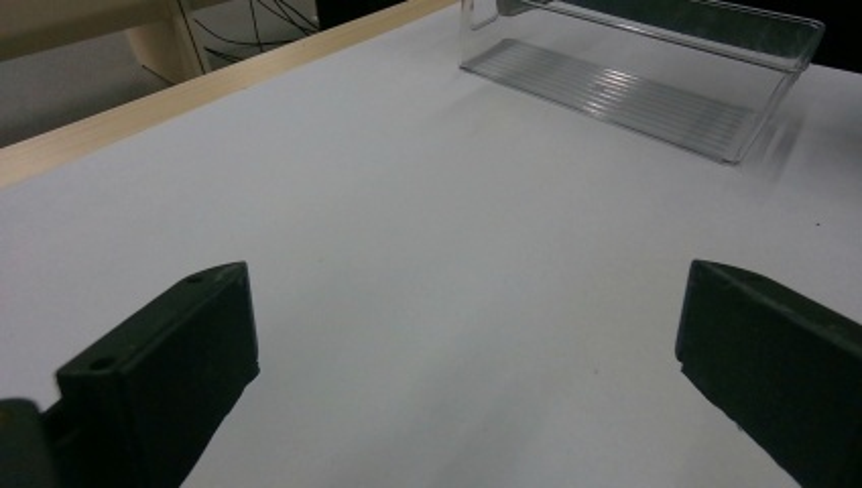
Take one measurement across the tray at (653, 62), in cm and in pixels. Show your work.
Real size ≈ 25.2 cm
Opposite edges: (462, 30), (785, 94)
Apparent size = √((785 - 462)² + (94 - 30)²) = 329 px
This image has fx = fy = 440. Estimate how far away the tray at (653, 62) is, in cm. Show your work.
Distance = focal length × real size / apparent size = 440 × 25.2 / 329 = 33.7 cm
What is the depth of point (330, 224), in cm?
27.3
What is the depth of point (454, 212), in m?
0.282
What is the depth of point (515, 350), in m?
0.214
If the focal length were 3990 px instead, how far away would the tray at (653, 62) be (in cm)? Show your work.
Distance = focal length × real size / apparent size = 3990 × 25.2 / 329 = 305.6 cm
